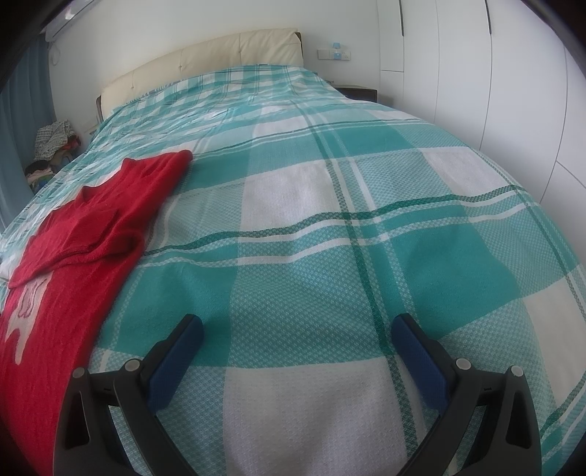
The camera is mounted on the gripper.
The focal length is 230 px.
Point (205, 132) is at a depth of 14 in.
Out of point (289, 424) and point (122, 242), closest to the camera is point (289, 424).
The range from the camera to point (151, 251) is 6 in.
